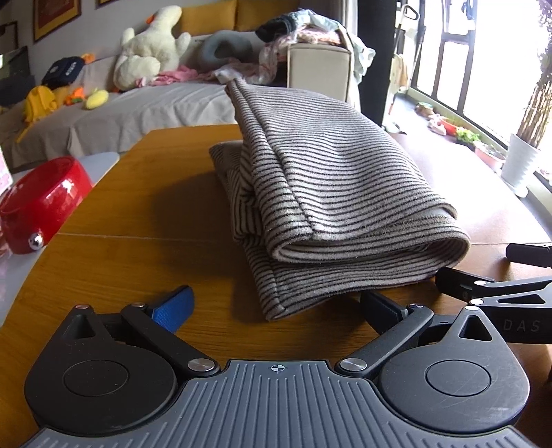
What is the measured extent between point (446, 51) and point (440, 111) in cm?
91.2

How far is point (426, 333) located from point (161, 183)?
275 millimetres

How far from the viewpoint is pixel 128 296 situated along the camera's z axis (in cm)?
15.5

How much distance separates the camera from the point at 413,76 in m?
3.199

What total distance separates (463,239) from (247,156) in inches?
6.04

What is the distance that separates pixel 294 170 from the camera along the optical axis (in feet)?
0.474

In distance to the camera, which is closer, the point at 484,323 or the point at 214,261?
the point at 484,323

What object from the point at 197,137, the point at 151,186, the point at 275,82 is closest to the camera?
the point at 151,186

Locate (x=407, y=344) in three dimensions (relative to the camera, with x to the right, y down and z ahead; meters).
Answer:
(0.045, 0.040, 0.074)

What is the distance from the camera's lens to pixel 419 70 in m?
3.072

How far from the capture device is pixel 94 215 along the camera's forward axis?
22.2 centimetres

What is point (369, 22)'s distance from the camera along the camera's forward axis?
1.017 m

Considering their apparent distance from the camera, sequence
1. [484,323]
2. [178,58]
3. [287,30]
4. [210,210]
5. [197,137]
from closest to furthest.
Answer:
[484,323] < [210,210] < [197,137] < [287,30] < [178,58]

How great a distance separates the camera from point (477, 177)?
0.307 metres

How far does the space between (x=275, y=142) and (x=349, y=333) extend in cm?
12.7

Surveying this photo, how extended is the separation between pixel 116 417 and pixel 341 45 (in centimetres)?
115.2

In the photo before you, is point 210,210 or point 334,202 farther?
point 210,210

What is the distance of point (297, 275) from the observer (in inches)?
5.77

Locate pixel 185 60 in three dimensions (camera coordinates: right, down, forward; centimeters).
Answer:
(-53.8, -97.4, 121.2)

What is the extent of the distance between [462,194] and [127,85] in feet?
5.651

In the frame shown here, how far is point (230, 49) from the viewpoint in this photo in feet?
3.898

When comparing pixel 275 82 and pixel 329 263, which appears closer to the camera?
pixel 329 263

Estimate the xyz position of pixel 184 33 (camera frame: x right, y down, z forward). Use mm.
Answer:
(-534, -1106, 1099)
